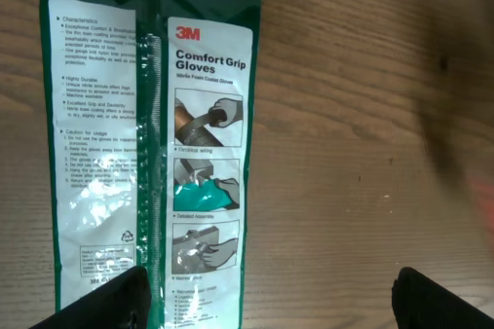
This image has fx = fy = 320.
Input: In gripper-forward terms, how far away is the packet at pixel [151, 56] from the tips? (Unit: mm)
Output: Looks like 148 millimeters.
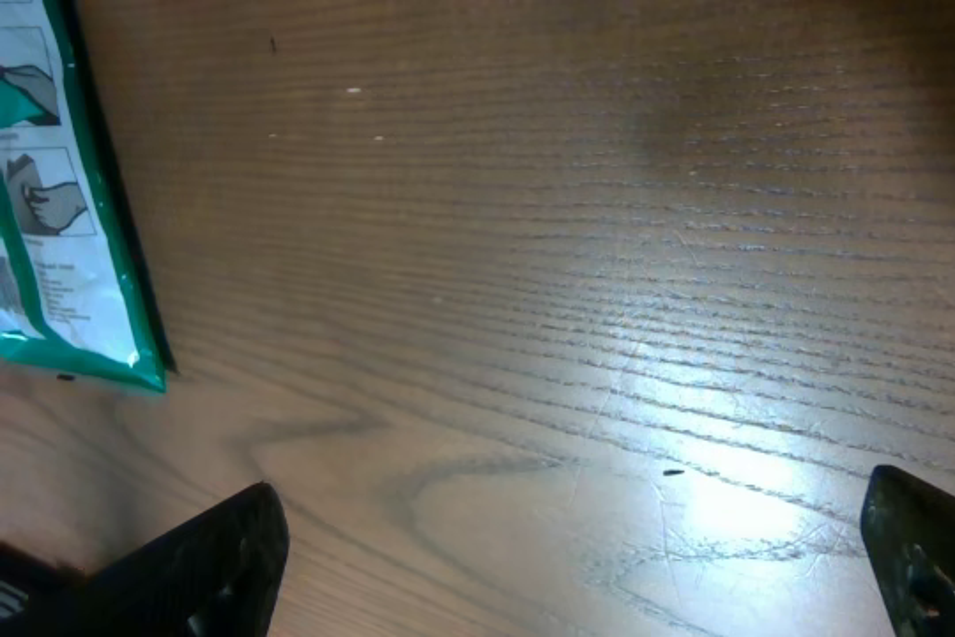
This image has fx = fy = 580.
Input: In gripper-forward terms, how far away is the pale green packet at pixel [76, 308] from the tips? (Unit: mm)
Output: Looks like 180 millimeters.
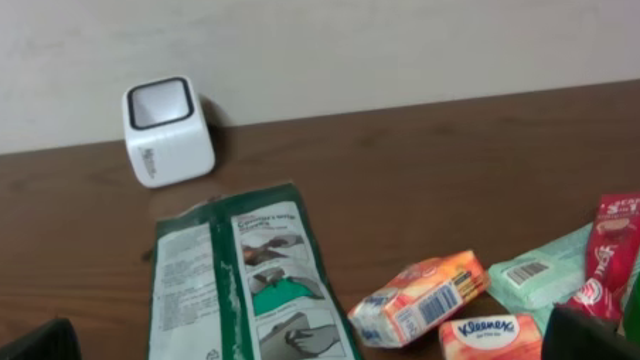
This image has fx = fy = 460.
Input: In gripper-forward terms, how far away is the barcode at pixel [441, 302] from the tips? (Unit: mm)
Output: Looks like 139 millimeters.
